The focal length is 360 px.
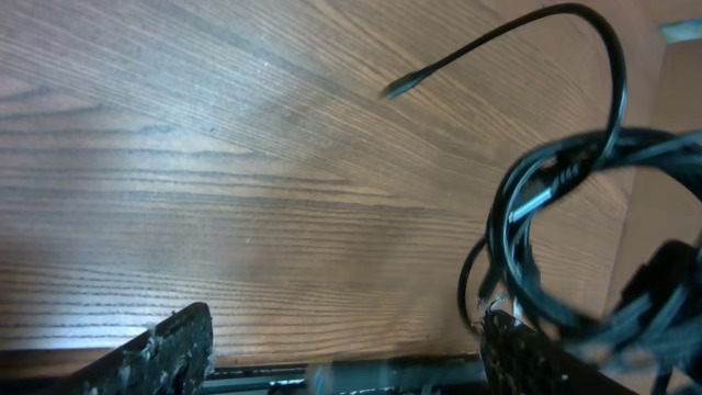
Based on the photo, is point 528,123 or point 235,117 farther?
point 528,123

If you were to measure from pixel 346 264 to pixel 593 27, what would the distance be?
627mm

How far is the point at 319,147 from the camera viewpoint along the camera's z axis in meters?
0.36

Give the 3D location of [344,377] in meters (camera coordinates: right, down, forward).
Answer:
(-0.008, 0.201, 0.397)

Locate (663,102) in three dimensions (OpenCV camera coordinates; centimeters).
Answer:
(71.8, -22.1, 81.5)

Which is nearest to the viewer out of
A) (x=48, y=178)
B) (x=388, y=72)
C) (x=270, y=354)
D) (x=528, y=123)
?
(x=48, y=178)

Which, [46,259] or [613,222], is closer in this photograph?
[46,259]

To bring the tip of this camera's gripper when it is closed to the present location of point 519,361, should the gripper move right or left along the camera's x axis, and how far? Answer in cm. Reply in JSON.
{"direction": "right", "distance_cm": 3.7}

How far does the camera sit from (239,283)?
33.4 centimetres

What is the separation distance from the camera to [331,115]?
1.198ft

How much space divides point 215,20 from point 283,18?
6.2 cm

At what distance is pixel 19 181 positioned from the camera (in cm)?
23.9

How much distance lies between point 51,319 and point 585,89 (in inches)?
31.78

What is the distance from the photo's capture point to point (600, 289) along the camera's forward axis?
0.81 meters

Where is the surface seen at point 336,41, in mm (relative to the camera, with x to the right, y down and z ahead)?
(-16, -157, 356)

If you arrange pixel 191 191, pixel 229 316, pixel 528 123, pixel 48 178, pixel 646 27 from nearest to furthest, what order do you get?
pixel 48 178 < pixel 191 191 < pixel 229 316 < pixel 528 123 < pixel 646 27

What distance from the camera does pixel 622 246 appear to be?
821 millimetres

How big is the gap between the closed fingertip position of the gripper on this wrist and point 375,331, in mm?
368

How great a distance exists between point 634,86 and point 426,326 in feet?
2.35

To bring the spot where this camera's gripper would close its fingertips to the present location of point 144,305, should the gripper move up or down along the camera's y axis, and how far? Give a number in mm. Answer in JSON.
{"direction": "down", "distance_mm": 55}

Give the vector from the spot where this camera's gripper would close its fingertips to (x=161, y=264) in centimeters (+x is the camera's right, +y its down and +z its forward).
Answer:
(-15.7, 2.2, 20.0)

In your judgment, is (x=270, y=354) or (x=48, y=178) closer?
(x=48, y=178)

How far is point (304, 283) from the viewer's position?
1.225 ft

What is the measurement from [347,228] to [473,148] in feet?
0.74

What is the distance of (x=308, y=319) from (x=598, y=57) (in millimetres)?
699

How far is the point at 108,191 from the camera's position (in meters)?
0.27

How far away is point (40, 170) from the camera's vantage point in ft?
0.80
